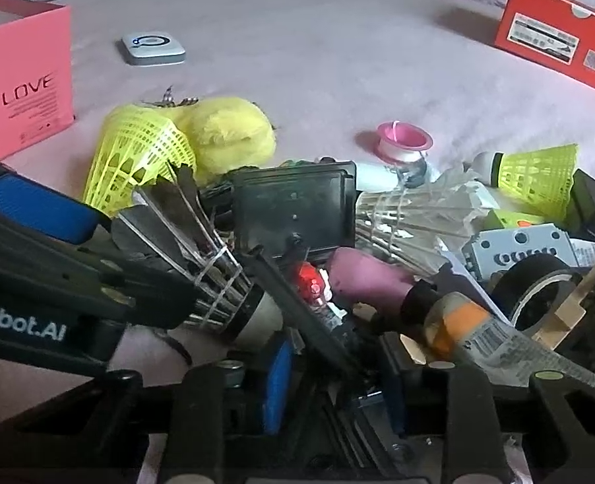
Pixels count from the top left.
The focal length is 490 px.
> is the black feather shuttlecock located at x=205, y=255 further away than 5 inches from cam
Write 1 for yes and 0 for no.
1
> Work out how far the pink tape spool located at x=403, y=139 is from the black feather shuttlecock located at x=205, y=255. Reply in plain English.
The pink tape spool located at x=403, y=139 and the black feather shuttlecock located at x=205, y=255 sit about 9.3 inches from each other.
> Checking: how far is the spot at pixel x=587, y=234 from my camera right now? Reply in plain English.
The estimated depth of the spot at pixel x=587, y=234 from the camera is 10.7 inches.
> What is the Euclidean distance between the spot at pixel x=501, y=156 and the red shoebox located at x=568, y=37? Reply in plain English.
Straight-line distance, the spot at pixel x=501, y=156 to the red shoebox located at x=568, y=37: 20.2 inches.
> The spot at pixel x=148, y=37 is how far from the camera? Reply in plain English.
The camera is separated from the spot at pixel x=148, y=37 by 20.6 inches.
> Estimate how far from the lens the pink tape spool located at x=403, y=139 is. Reply in plain English.
The scene depth at the pink tape spool located at x=403, y=139 is 14.8 inches.
> Find the depth of the red shoebox located at x=568, y=37. Reply in plain English.
By my estimate, the red shoebox located at x=568, y=37 is 26.4 inches from the camera.
